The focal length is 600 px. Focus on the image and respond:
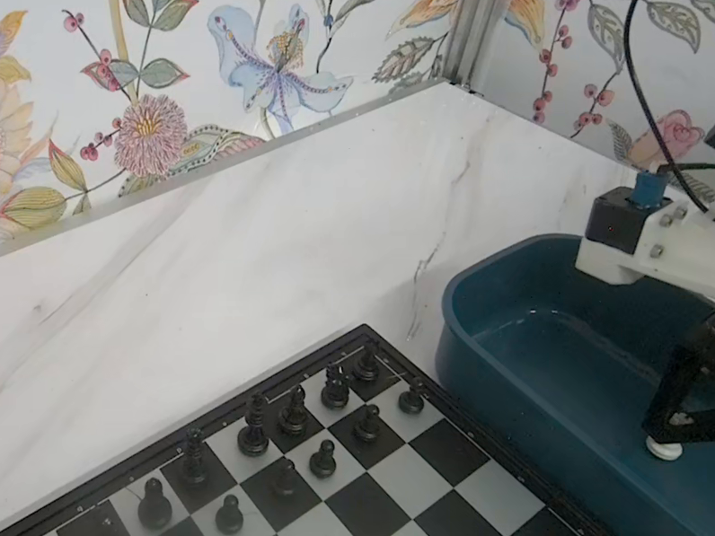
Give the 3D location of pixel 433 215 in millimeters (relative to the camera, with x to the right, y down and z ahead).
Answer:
(63, -46, 645)

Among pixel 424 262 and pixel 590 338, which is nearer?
pixel 590 338

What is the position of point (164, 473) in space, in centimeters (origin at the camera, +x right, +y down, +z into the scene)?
(-11.6, 11.9, 35.3)

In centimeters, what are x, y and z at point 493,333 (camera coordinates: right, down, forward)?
(9.5, 4.9, 52.8)

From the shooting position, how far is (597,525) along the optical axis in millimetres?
401

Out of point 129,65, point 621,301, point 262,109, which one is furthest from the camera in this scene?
point 262,109

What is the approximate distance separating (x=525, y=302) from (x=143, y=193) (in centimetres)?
36.7

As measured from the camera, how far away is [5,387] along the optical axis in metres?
0.39

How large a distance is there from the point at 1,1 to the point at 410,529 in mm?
472

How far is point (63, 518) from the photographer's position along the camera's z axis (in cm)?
31.6

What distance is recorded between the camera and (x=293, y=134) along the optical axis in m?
0.75

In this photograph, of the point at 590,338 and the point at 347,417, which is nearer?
the point at 347,417

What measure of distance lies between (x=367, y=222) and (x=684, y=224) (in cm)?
25.7

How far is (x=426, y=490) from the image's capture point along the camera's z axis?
392 millimetres

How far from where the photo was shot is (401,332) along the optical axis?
1.694 feet

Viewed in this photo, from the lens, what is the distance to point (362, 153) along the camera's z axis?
2.326 ft

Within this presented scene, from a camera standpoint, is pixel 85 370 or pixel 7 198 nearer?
pixel 85 370

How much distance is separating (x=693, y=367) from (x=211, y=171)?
0.44m

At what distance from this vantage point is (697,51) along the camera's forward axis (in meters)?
0.77

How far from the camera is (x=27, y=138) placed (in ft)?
1.67

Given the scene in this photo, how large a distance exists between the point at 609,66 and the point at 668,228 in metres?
0.45

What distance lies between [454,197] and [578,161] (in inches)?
6.28

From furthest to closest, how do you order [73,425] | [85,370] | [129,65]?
[129,65] → [85,370] → [73,425]
